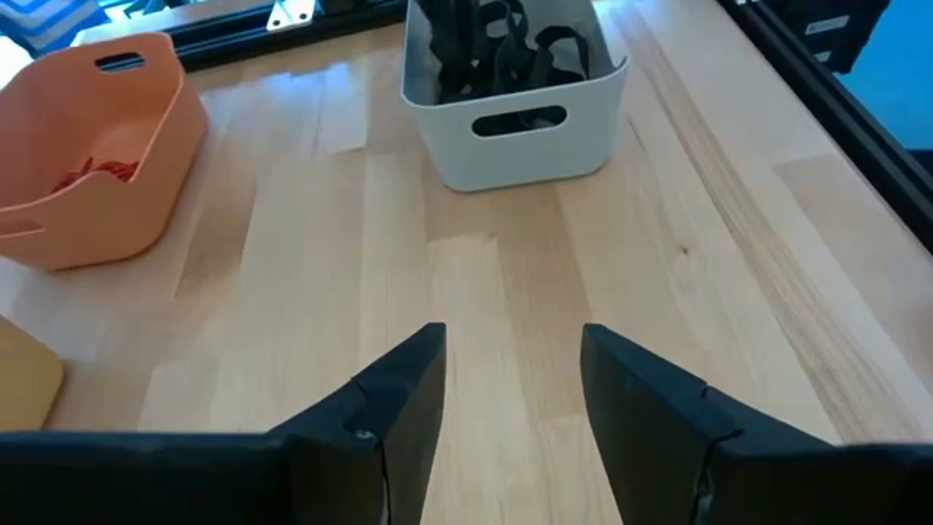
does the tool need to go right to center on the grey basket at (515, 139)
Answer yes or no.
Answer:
Yes
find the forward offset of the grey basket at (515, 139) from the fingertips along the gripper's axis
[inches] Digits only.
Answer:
8.3
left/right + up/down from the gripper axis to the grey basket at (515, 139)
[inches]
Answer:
right 0.7, then up 1.2
